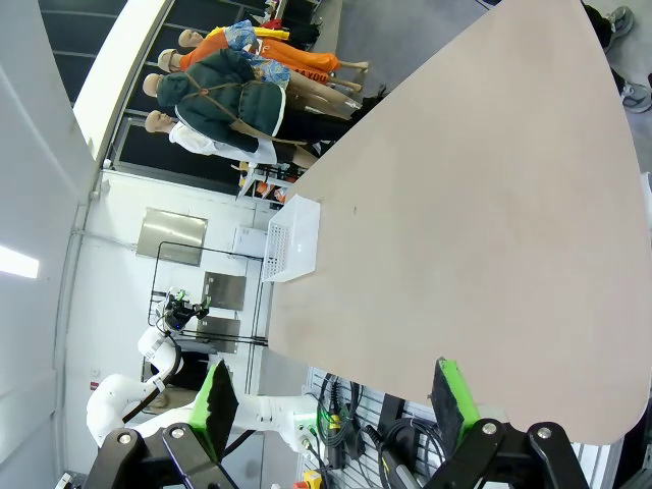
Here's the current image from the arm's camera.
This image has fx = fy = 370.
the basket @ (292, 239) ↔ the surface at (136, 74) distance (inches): 180
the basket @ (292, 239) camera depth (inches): 38
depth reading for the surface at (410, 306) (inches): 22
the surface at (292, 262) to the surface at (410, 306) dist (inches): 17
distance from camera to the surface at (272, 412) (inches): 41
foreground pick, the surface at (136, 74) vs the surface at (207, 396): surface at (207, 396)
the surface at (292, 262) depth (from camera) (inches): 37
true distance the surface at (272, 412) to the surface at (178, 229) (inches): 144
